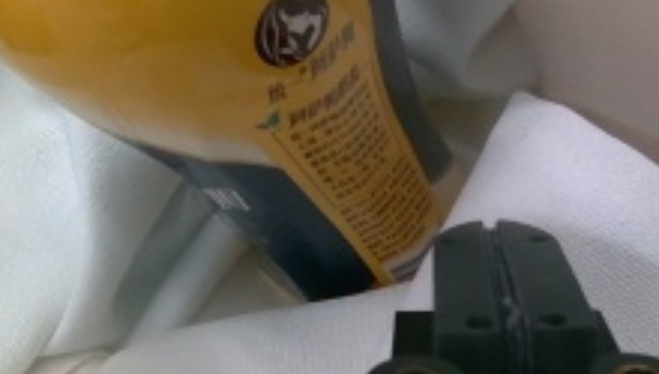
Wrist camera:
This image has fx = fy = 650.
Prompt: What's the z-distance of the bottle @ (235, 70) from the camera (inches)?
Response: 3.5 inches

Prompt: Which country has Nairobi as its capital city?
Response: Kenya

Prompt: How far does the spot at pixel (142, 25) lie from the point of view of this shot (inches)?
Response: 3.3 inches

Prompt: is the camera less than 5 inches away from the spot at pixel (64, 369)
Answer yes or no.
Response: No

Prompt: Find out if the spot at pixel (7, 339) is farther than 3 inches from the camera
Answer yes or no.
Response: Yes

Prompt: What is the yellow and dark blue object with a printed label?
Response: A bottle

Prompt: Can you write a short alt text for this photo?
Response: A black gripper near a labelled yellow and dark container resting among folds of white cloth.

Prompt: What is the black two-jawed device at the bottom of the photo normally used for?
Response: It is used to grasp and hold objects.

